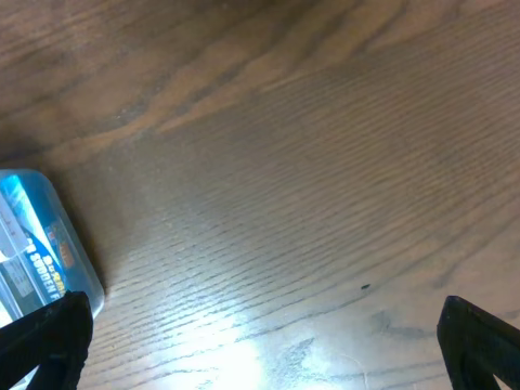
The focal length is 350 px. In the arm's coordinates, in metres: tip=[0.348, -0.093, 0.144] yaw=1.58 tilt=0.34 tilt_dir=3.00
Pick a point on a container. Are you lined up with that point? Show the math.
Container: at (3, 258)
Going straight down, the gripper lands at: (254, 221)
Gap right in the picture ≈ -0.140 m
Gap up in the picture ≈ -0.012 m
Picture right, in the arm's axes = (cos(yaw), sin(yaw)) = (cos(1.58), sin(1.58)) = (-0.009, 1.000)
Picture up, in the arm's axes = (-sin(yaw), cos(yaw)) = (-1.000, -0.009)
Move = gap right × picture right + gap up × picture up = -0.140 × (-0.009, 1.000) + (-0.012) × (-1.000, -0.009) = (0.013, -0.140) m
Goal = tip + move = (0.348, -0.093) + (0.013, -0.140) = (0.361, -0.233) m
Length of the move = √(0.013² + (-0.140)²) = 0.141 m
Lined up (within 0.02 m)? 0.141 ≥ 0.02, so no
